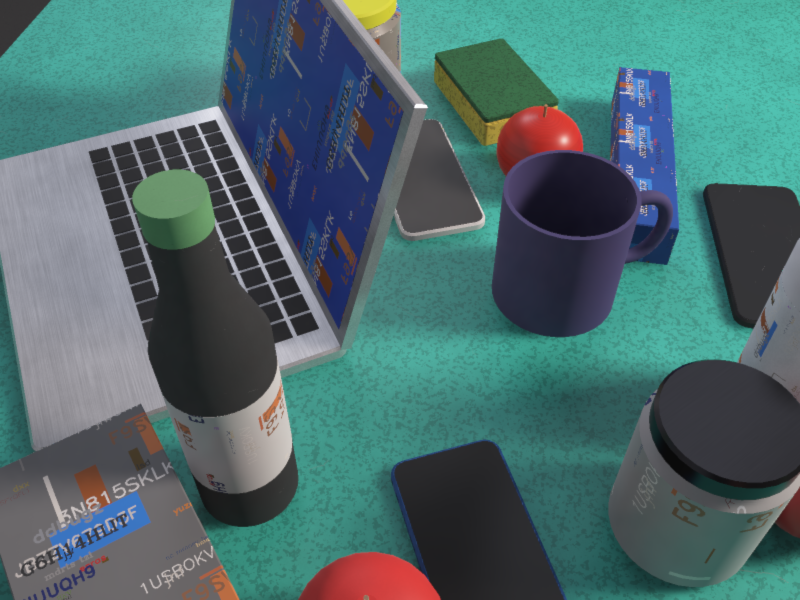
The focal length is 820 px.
How far back from the lens is the point at (90, 207)? Measure in metres. A rough figure will do. Leave out the unit.
0.65

Camera-to-mug @ (563, 267) range? Measure in metres. A rough figure will do. Leave out the unit.
0.53

Please identify which of the jar @ (706, 472) and the laptop @ (275, 196) is nearest the camera.
jar

How far does the camera sit from the box @ (646, 147)? Measure in metres. A rough figure will do. Leave out the unit.
0.66

Which is the far one, the point at (237, 505) or the point at (782, 76)?
point at (782, 76)

The point at (514, 561) — depth? Measure in metres. A rough figure will do. Leave out the unit.
0.46

Now determine: the point at (451, 173) or the point at (693, 509), which is farther from the camera?
point at (451, 173)

